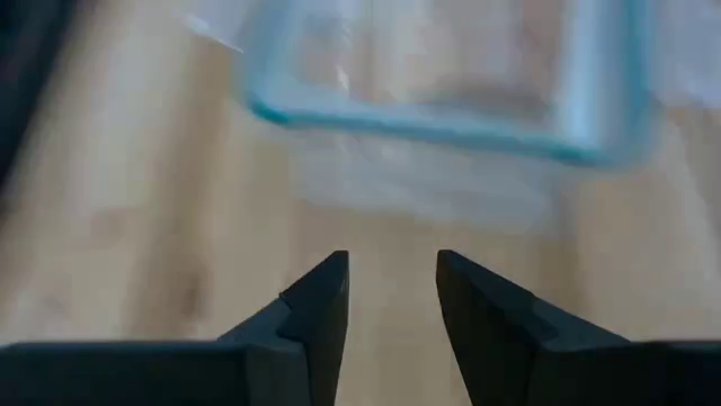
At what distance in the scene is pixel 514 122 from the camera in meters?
0.219

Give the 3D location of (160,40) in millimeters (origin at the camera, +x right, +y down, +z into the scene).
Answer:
(-150, -122, 266)

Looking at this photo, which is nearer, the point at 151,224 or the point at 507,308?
the point at 507,308

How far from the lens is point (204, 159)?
0.228 metres

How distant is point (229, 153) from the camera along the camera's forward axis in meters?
0.228

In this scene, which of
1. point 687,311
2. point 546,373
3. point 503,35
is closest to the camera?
point 546,373

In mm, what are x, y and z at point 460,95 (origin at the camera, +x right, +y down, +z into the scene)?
(60, -69, 228)

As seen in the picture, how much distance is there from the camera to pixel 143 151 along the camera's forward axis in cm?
23.4

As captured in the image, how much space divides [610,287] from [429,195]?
0.102 m

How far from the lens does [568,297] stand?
0.183 metres

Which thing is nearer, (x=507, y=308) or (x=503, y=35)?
(x=507, y=308)

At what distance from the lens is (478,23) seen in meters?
0.246

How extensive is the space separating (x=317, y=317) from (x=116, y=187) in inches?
8.66

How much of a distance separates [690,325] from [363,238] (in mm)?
164

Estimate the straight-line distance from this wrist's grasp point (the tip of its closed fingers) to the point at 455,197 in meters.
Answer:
0.108

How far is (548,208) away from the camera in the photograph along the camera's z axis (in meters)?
0.200

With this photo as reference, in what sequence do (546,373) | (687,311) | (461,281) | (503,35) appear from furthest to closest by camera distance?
(503,35) > (687,311) > (461,281) > (546,373)

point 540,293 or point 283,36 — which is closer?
point 540,293

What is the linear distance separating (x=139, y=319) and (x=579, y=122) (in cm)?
27.5

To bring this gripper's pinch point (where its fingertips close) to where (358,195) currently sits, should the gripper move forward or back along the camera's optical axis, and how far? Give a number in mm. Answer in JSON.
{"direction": "forward", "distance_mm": 102}

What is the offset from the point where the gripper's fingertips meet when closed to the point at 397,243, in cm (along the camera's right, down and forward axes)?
(0.8, 0.1, 9.1)

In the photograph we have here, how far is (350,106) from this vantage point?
232mm

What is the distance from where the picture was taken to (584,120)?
216 millimetres

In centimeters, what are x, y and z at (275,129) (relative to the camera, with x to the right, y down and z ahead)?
(-5.6, -4.9, 23.2)

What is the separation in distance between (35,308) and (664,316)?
1.093 feet

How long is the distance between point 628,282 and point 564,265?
0.101 feet

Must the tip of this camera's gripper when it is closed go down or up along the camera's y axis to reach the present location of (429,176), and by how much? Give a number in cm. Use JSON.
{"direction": "up", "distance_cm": 3.6}
